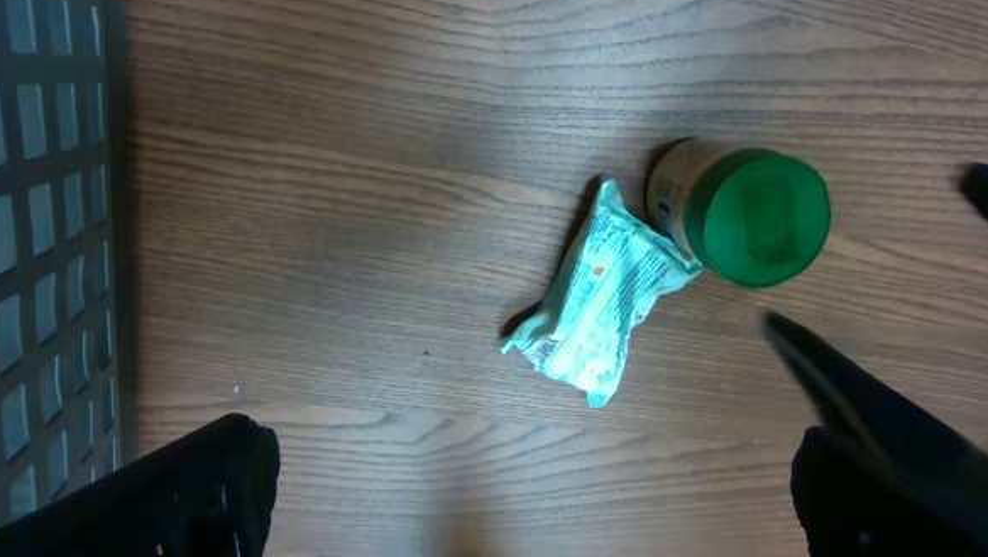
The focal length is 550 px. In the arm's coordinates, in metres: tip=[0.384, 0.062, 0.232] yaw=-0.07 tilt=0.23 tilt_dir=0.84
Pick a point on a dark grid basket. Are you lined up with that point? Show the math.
Dark grid basket: at (63, 435)
Going straight down, the gripper lands at: (473, 202)
Error right in the picture: about -0.183 m
Error up in the picture: about -0.083 m
Picture right, in the arm's axes = (cos(yaw), sin(yaw)) = (cos(-0.07), sin(-0.07)) = (0.998, -0.070)
Picture up, in the arm's axes = (-sin(yaw), cos(yaw)) = (0.070, 0.998)
Move = error right * picture right + error up * picture up = -0.183 * (0.998, -0.070) + (-0.083) * (0.070, 0.998) = (-0.188, -0.070) m
New position = tip + move = (0.384, 0.062) + (-0.188, -0.070) = (0.196, -0.008) m
Length of the move = sqrt((-0.188)^2 + (-0.070)^2) = 0.201 m
Lined up (within 0.02 m)? 0.201 >= 0.02, so no
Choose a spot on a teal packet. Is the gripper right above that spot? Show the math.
Teal packet: at (626, 266)
Going straight down, the gripper lands at: (473, 202)
Error right in the picture: about 0.084 m
Error up in the picture: about -0.032 m
Picture right, in the arm's axes = (cos(yaw), sin(yaw)) = (cos(-0.07), sin(-0.07)) = (0.998, -0.070)
Picture up, in the arm's axes = (-sin(yaw), cos(yaw)) = (0.070, 0.998)
Move = error right * picture right + error up * picture up = 0.084 * (0.998, -0.070) + (-0.032) * (0.070, 0.998) = (0.082, -0.038) m
New position = tip + move = (0.384, 0.062) + (0.082, -0.038) = (0.466, 0.024) m
Length of the move = sqrt(0.082^2 + (-0.038)^2) = 0.090 m
Lined up (within 0.02 m)? 0.090 >= 0.02, so no
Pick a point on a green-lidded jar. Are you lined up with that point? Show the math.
Green-lidded jar: at (740, 207)
Going straight down, the gripper lands at: (473, 202)
Error right in the picture: about 0.120 m
Error up in the picture: about 0.010 m
Picture right, in the arm's axes = (cos(yaw), sin(yaw)) = (cos(-0.07), sin(-0.07)) = (0.998, -0.070)
Picture up, in the arm's axes = (-sin(yaw), cos(yaw)) = (0.070, 0.998)
Move = error right * picture right + error up * picture up = 0.120 * (0.998, -0.070) + 0.010 * (0.070, 0.998) = (0.120, 0.002) m
New position = tip + move = (0.384, 0.062) + (0.120, 0.002) = (0.504, 0.064) m
Length of the move = sqrt(0.120^2 + 0.002^2) = 0.120 m
Lined up (within 0.02 m)? 0.120 >= 0.02, so no
